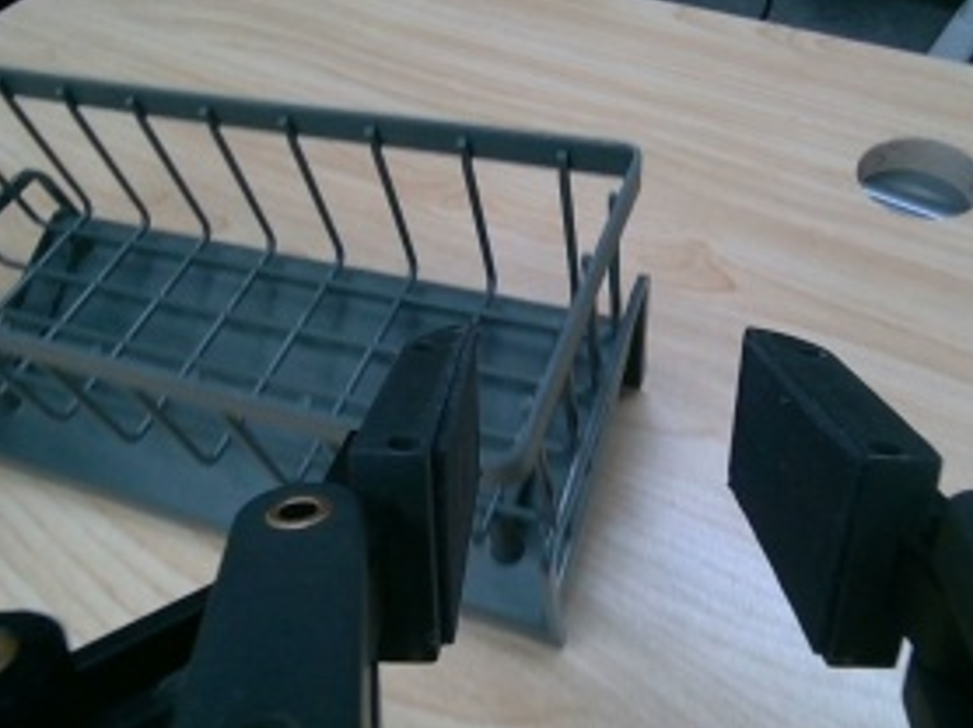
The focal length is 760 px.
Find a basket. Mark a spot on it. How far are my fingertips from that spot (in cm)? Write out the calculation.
Where the fingertips would meet: at (604, 407), depth ≈ 11.2 cm
Basket: at (131, 271), depth ≈ 27.3 cm
Forward = object depth - fingertip depth = 27.3 - 11.2 = 16.1 cm
Right of the fingertips ≈ -15.8 cm
Down from the fingertips ≈ -4.0 cm
Distance = √(forward² + right² + down²) = √(16.1² + (-15.8)² + (-4.0)²) = 22.9 cm
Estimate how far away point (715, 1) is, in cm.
159.2
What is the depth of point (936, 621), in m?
0.071
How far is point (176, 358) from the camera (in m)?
0.254
